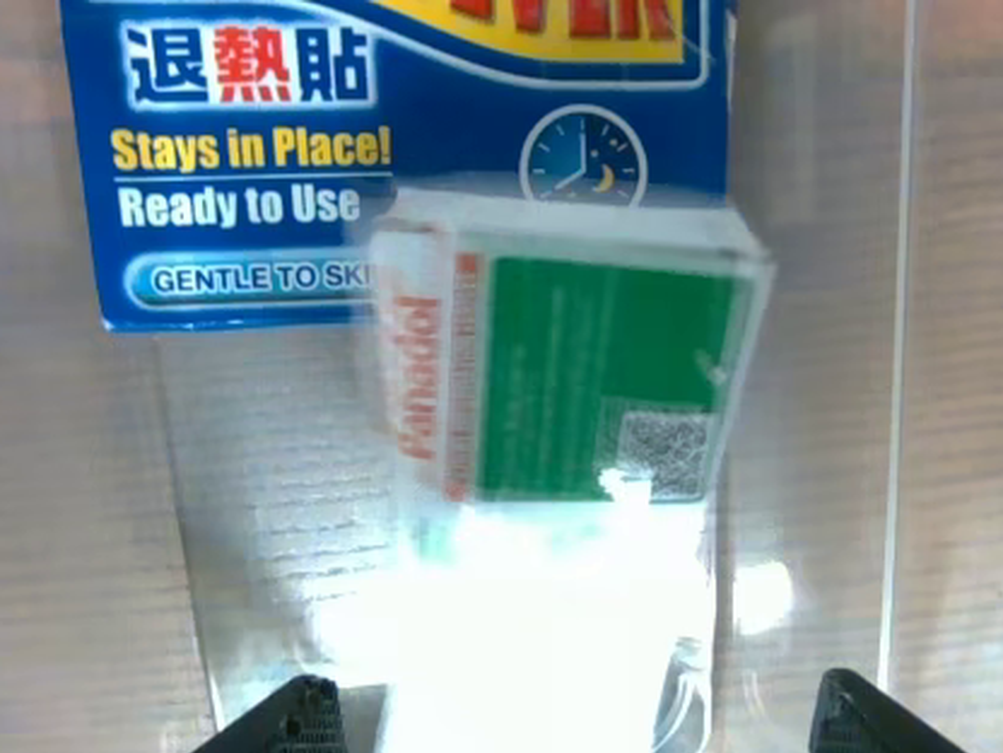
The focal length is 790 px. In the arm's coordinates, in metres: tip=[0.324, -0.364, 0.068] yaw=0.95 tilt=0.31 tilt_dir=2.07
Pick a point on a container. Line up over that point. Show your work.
Container: at (88, 520)
Going straight down, the gripper lands at: (507, 531)
Error right in the picture ≈ -0.086 m
Error up in the picture ≈ 0.004 m
Picture right, in the arm's axes = (cos(yaw), sin(yaw)) = (cos(0.95), sin(0.95)) = (0.582, 0.813)
Picture up, in the arm's axes = (-sin(yaw), cos(yaw)) = (-0.813, 0.582)
Move = error right · picture right + error up · picture up = -0.086 · (0.582, 0.813) + 0.004 · (-0.813, 0.582) = (-0.053, -0.068) m
New position = tip + move = (0.324, -0.364) + (-0.053, -0.068) = (0.271, -0.432) m
Distance to move = √((-0.053)² + (-0.068)²) = 0.086 m
Lined up before the move (within 0.02 m)? 0.086 ≥ 0.02, so no
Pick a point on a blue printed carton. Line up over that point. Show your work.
Blue printed carton: at (276, 107)
Going straight down, the gripper lands at: (507, 531)
Error right in the picture ≈ -0.038 m
Error up in the picture ≈ 0.077 m
Picture right, in the arm's axes = (cos(yaw), sin(yaw)) = (cos(0.95), sin(0.95)) = (0.582, 0.813)
Picture up, in the arm's axes = (-sin(yaw), cos(yaw)) = (-0.813, 0.582)
Move = error right · picture right + error up · picture up = -0.038 · (0.582, 0.813) + 0.077 · (-0.813, 0.582) = (-0.085, 0.014) m
New position = tip + move = (0.324, -0.364) + (-0.085, 0.014) = (0.239, -0.350) m
Distance to move = √((-0.085)² + 0.014²) = 0.086 m
Lined up before the move (within 0.02 m)? 0.086 ≥ 0.02, so no
